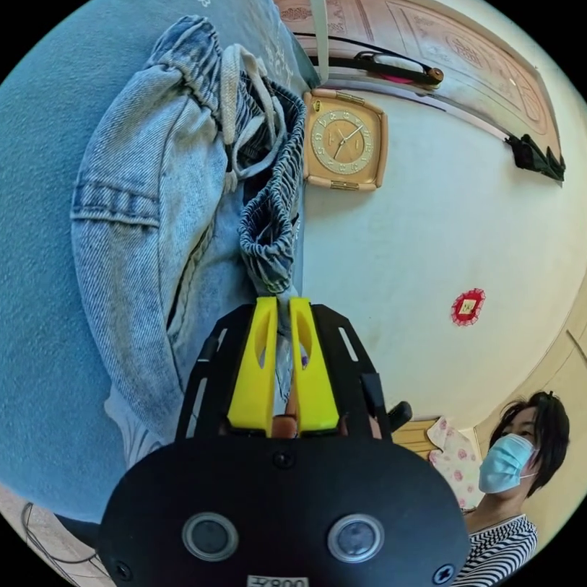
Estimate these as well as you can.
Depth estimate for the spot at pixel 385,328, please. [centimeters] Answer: Close to 111 cm.
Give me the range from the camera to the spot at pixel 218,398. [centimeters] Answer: The depth is 6 cm.
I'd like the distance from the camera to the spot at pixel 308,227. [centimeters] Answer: 89 cm or so.
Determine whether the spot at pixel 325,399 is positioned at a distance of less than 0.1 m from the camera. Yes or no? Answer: Yes
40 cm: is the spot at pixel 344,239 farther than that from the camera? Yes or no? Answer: Yes
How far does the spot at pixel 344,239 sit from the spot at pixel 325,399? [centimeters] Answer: Just about 90 cm.
